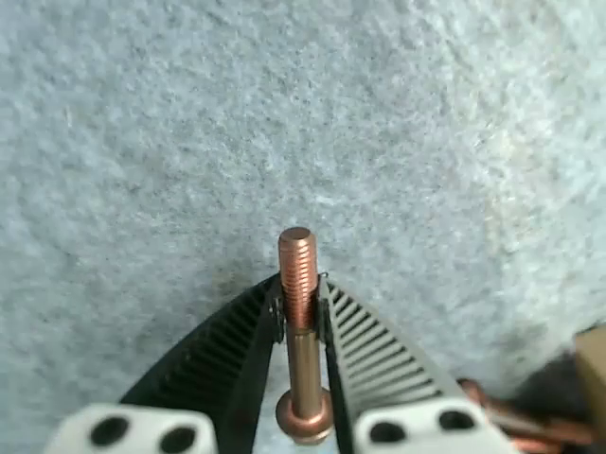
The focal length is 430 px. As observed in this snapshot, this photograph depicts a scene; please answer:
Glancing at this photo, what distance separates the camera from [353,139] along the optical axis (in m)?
0.13

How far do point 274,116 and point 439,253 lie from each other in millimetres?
74

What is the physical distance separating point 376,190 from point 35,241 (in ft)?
0.36

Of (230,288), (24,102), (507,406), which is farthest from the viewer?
(507,406)

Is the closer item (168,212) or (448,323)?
(168,212)

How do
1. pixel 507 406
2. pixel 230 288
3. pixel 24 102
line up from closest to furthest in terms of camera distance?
pixel 24 102
pixel 230 288
pixel 507 406

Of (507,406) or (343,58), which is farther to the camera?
(507,406)

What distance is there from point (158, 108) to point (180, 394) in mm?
79

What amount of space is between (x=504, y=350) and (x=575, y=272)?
0.04m

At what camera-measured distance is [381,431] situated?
75mm

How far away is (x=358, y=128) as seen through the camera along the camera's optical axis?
0.426ft

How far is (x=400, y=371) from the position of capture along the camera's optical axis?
9.0 cm

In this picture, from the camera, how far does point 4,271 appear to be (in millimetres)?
137

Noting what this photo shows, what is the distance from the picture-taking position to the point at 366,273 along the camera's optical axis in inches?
5.91

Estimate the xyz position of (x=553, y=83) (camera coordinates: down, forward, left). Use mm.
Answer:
(-43, 130, -76)

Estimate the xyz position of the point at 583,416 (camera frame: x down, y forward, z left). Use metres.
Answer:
(0.084, 0.189, -0.125)

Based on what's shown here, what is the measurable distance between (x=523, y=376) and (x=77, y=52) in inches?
7.74

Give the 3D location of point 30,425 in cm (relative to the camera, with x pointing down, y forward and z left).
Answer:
(7.5, 16.2, 10.4)

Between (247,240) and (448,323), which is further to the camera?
(448,323)

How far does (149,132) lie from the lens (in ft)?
0.41

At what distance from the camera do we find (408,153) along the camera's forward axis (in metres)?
0.13

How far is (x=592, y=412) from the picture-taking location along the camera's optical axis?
0.563ft

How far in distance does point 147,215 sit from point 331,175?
60mm
